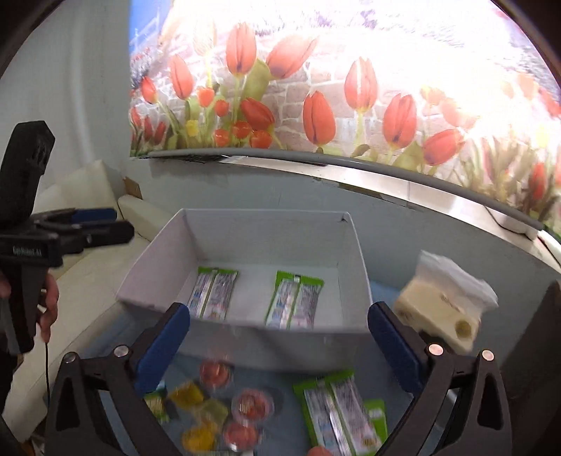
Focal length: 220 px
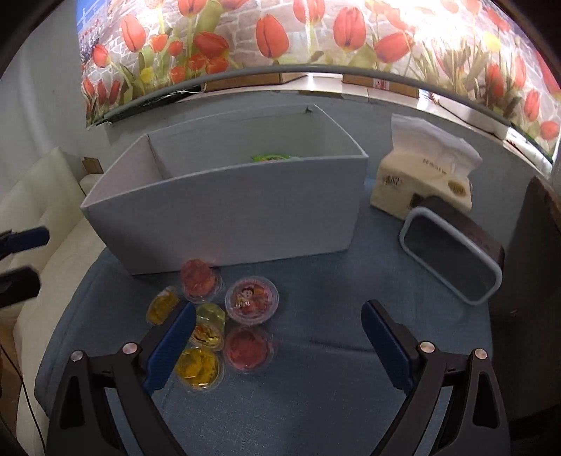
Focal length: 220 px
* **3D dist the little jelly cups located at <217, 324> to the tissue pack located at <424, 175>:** 28 centimeters
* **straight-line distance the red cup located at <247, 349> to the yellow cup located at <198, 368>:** 5 centimeters
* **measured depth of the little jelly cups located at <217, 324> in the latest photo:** 17 centimeters
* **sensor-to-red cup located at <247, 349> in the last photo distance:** 16 centimeters
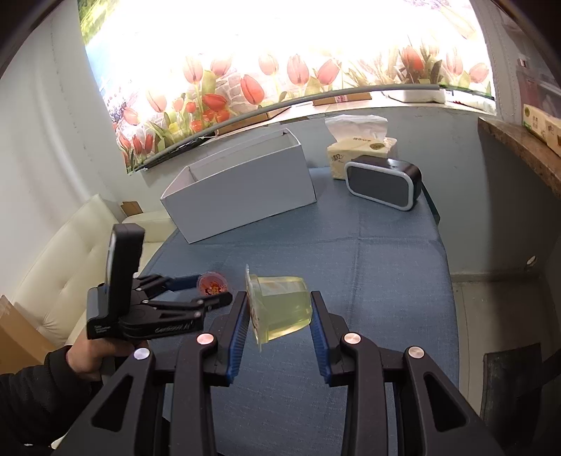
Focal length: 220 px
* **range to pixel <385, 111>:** 45 centimeters
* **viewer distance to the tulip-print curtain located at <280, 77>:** 46 centimeters
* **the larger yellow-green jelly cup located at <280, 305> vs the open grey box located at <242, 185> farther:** the open grey box
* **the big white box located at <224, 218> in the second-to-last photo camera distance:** 19 centimeters
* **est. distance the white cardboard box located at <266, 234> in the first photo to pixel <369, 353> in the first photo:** 25 centimeters
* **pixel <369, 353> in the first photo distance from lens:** 26 centimeters
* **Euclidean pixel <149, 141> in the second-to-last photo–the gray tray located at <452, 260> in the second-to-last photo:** 47 centimeters
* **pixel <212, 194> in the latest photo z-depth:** 38 centimeters
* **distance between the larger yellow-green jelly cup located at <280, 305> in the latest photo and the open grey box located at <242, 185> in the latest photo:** 31 centimeters
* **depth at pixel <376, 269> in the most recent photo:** 25 centimeters
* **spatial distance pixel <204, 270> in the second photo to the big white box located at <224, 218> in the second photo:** 6 centimeters
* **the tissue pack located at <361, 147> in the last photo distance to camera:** 37 centimeters
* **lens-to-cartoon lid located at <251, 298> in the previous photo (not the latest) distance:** 18 centimeters
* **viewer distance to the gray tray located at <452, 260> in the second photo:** 18 centimeters
